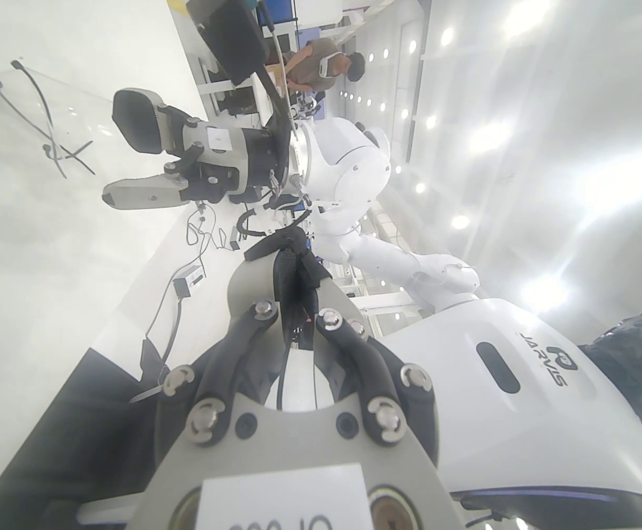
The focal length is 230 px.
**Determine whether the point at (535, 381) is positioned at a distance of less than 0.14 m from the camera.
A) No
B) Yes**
A) No

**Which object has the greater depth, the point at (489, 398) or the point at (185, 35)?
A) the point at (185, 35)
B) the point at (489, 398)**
A) the point at (185, 35)

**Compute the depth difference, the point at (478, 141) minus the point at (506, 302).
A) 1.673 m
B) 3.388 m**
B) 3.388 m

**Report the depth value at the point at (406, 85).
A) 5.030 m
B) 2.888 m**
A) 5.030 m

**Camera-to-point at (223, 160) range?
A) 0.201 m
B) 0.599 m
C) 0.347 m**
A) 0.201 m

